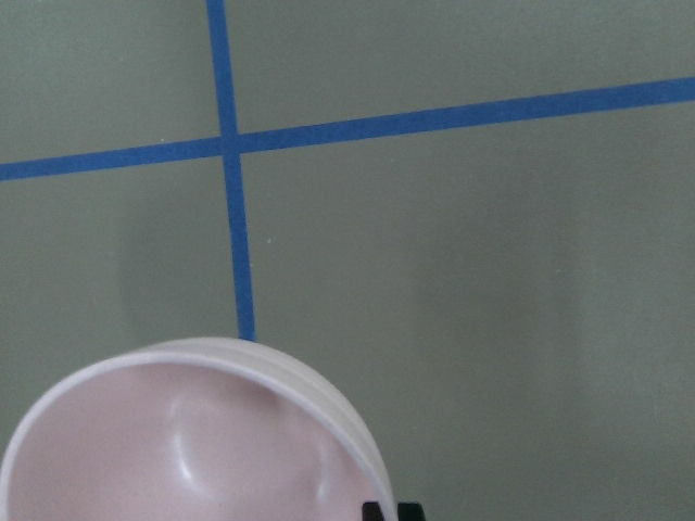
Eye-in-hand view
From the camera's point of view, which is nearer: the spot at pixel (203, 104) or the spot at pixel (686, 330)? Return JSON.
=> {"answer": "spot at pixel (686, 330)"}
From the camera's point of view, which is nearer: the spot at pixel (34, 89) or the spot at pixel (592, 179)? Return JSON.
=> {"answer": "spot at pixel (592, 179)"}
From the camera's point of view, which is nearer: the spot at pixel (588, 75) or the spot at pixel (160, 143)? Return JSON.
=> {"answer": "spot at pixel (588, 75)"}
